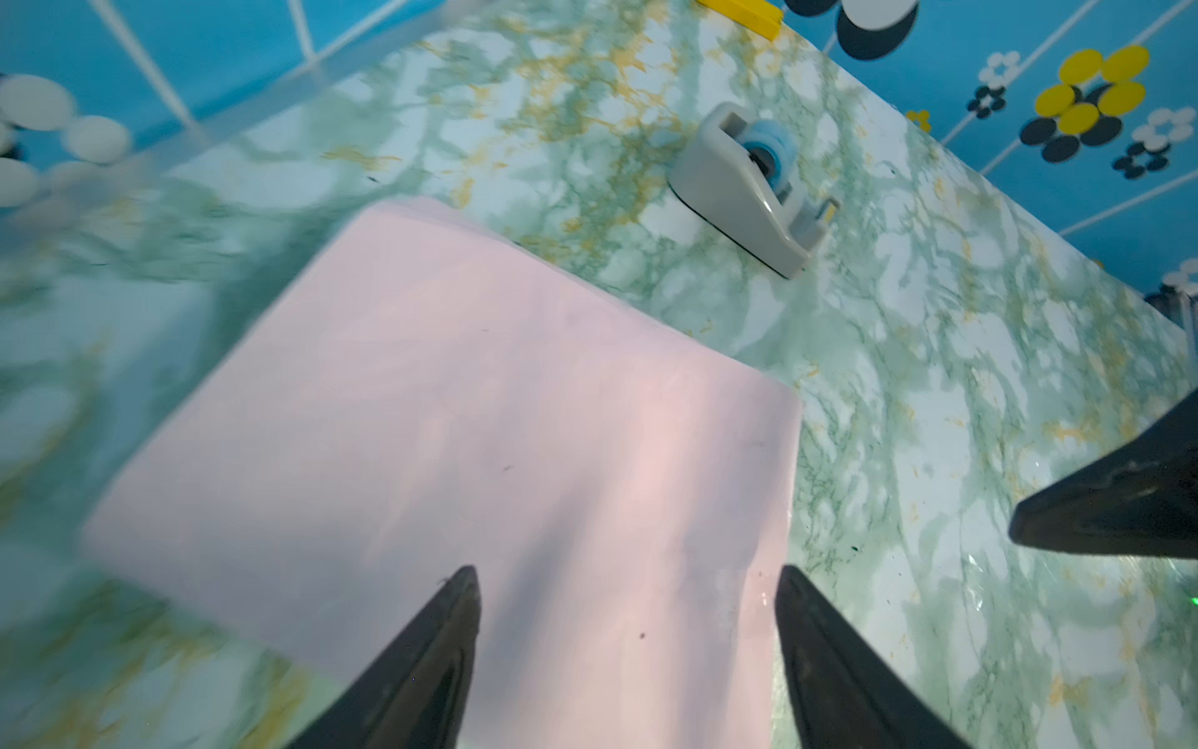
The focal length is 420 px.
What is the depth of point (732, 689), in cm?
13.6
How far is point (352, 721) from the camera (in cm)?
5.5
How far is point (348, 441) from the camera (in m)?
0.138
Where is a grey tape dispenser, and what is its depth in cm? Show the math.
Position in the image: (730, 175)
Edge pixels: (694, 136), (825, 233)
Span in pixels = √((825 - 694)² + (233 - 136)²) = 163 px
Real span ≈ 10.6 cm
Depth = focal length · real span / span in pixels = 420 · 10.6 / 163 = 27.3 cm
